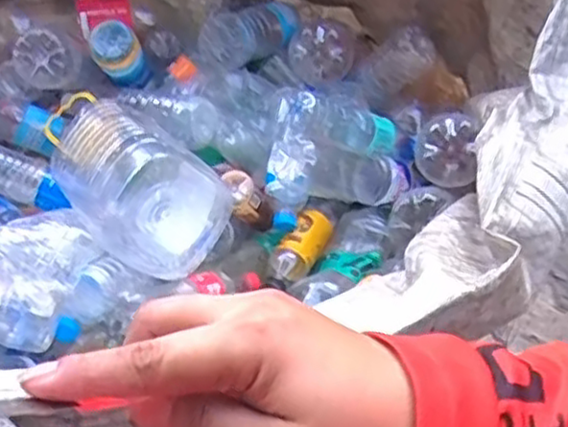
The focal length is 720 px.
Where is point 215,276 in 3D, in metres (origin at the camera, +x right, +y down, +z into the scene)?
(-0.085, 0.078, 0.893)

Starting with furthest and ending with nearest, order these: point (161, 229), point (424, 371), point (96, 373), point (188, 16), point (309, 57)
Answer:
point (188, 16)
point (309, 57)
point (161, 229)
point (424, 371)
point (96, 373)

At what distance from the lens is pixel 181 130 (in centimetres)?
97.1

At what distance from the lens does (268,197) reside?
101.7cm

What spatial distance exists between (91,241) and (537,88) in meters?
0.567

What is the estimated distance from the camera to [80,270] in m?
0.819

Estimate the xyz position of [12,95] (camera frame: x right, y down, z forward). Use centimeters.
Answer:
(-36.3, -15.8, 98.7)

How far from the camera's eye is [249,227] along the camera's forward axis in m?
1.042

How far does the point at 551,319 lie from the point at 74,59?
3.152ft

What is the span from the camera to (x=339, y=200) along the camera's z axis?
103.8 centimetres

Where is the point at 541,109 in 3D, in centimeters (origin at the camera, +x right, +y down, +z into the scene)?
(31.8, -12.8, 88.8)

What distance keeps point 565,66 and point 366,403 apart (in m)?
0.790

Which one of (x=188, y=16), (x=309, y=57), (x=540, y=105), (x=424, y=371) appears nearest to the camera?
(x=424, y=371)

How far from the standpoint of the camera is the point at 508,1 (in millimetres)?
1021

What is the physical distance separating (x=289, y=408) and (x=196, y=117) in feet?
2.526

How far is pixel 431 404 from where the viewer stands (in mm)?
246

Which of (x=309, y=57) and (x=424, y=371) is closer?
(x=424, y=371)

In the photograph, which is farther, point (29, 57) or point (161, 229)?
point (29, 57)

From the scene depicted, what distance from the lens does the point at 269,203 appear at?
3.350ft

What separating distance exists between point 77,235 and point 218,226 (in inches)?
6.15

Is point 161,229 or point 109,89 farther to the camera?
point 109,89

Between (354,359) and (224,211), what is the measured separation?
0.603 meters

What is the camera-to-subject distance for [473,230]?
2.674ft
